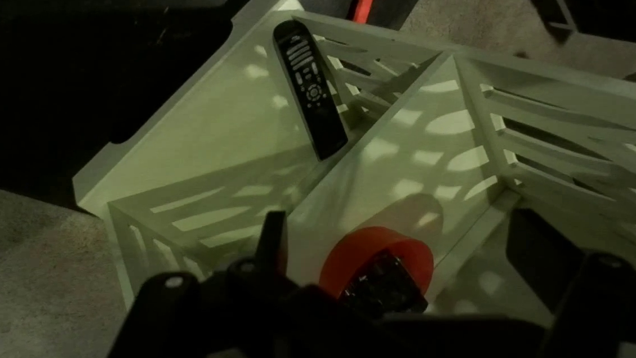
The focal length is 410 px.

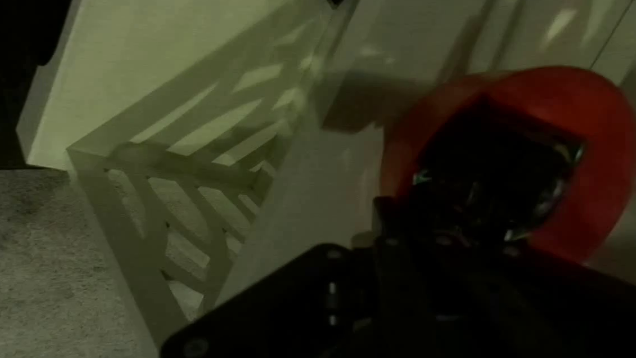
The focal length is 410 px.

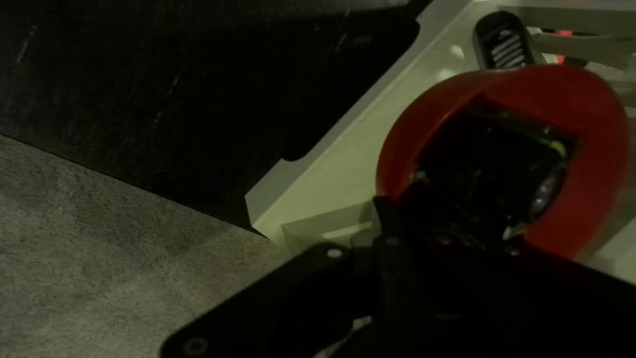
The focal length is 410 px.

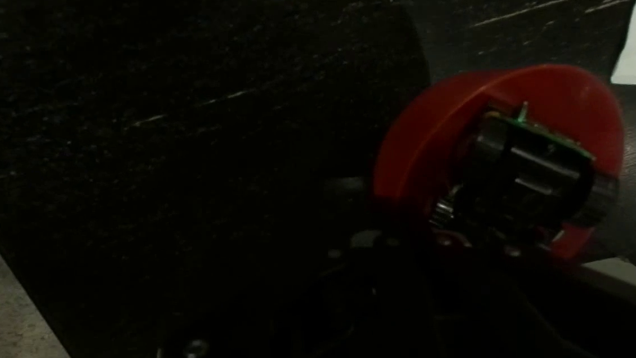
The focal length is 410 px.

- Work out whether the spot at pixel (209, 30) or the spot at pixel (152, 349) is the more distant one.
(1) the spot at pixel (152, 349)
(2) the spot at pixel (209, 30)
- (1) the spot at pixel (152, 349)
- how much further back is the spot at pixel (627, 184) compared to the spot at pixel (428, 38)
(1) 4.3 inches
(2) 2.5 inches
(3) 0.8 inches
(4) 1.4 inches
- (1) 4.3 inches
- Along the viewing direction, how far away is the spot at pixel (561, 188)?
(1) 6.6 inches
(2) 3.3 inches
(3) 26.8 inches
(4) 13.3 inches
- (1) 6.6 inches
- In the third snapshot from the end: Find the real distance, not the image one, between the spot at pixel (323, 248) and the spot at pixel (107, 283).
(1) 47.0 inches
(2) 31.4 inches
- (1) 47.0 inches
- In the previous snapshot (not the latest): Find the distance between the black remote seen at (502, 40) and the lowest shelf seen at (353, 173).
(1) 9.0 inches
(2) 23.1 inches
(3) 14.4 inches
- (1) 9.0 inches
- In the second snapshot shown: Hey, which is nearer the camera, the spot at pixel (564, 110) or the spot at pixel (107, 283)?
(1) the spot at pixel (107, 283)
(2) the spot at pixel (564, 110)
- (2) the spot at pixel (564, 110)
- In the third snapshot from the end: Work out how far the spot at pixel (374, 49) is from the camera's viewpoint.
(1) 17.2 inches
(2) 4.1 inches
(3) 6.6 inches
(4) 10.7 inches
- (3) 6.6 inches
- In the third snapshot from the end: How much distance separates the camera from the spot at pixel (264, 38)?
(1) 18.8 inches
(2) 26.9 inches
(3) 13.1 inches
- (1) 18.8 inches
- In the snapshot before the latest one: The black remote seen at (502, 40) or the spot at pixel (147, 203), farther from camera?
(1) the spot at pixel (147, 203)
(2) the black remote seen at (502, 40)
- (1) the spot at pixel (147, 203)
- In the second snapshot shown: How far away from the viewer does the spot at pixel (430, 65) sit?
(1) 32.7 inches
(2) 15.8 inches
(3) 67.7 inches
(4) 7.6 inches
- (4) 7.6 inches
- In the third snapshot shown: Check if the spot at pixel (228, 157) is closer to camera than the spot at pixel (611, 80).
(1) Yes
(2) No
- (2) No
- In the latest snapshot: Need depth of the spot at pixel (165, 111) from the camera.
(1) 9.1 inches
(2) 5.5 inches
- (1) 9.1 inches
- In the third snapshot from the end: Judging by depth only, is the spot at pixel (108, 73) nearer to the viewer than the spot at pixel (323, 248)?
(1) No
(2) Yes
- (1) No
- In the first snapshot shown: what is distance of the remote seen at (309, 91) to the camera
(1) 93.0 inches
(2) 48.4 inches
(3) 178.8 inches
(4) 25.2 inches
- (4) 25.2 inches
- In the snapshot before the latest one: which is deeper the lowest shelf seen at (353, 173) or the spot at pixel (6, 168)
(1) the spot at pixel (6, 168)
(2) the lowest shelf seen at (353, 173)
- (1) the spot at pixel (6, 168)
